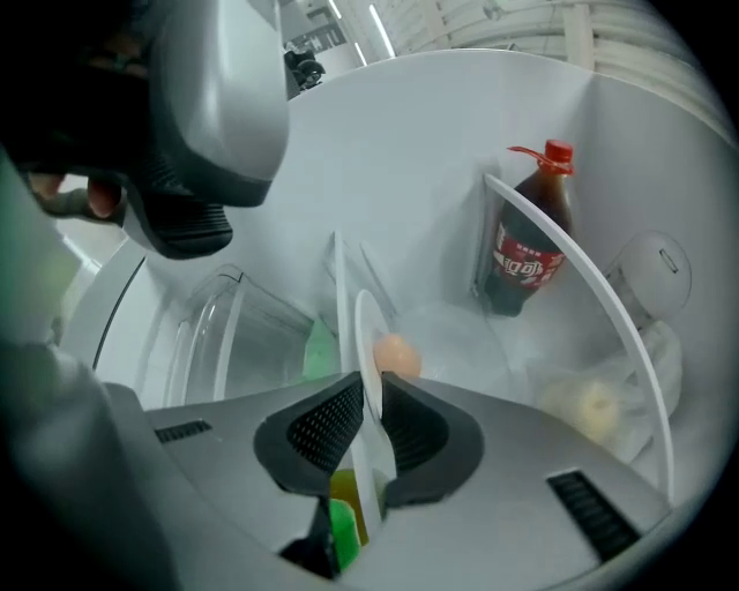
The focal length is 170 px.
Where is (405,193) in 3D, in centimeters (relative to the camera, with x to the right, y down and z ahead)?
(4.0, -11.4, 18.3)

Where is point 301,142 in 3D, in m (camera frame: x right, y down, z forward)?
(-0.062, -0.136, 0.124)

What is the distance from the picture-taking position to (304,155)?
0.438 feet

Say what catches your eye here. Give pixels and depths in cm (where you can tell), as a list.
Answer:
- plate [367, 329]
- cola bottle [530, 248]: 15.7 cm
- egg [398, 354]

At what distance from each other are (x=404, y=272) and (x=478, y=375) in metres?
0.248

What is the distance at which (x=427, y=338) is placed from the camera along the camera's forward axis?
0.369 meters

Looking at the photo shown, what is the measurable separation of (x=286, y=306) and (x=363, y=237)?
0.199 meters

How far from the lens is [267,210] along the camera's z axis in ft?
0.551

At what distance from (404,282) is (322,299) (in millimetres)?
155

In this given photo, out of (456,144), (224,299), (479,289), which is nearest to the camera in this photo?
(456,144)

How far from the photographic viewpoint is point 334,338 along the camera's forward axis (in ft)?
1.253

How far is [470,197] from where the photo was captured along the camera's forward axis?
193mm

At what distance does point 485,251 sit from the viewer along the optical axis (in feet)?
0.860

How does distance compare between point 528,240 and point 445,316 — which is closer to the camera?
point 528,240

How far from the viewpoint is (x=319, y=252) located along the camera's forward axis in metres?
0.232

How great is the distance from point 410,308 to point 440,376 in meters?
0.162

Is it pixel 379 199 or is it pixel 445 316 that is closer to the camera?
pixel 379 199

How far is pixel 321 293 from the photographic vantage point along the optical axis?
30.6 cm
